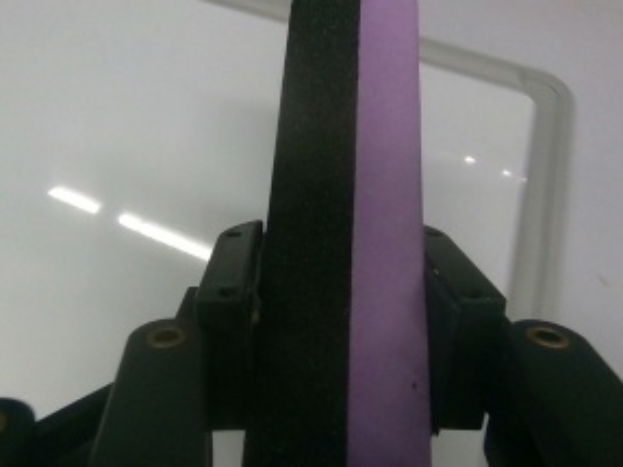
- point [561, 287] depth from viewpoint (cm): 19.0
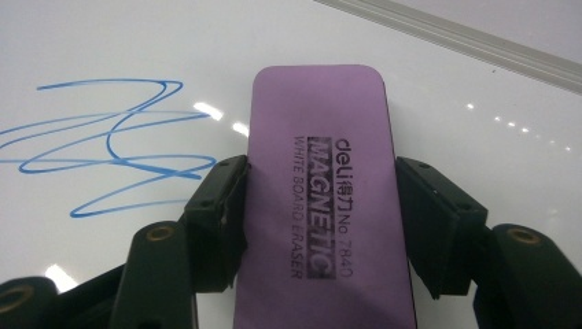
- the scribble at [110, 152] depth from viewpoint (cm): 13.7
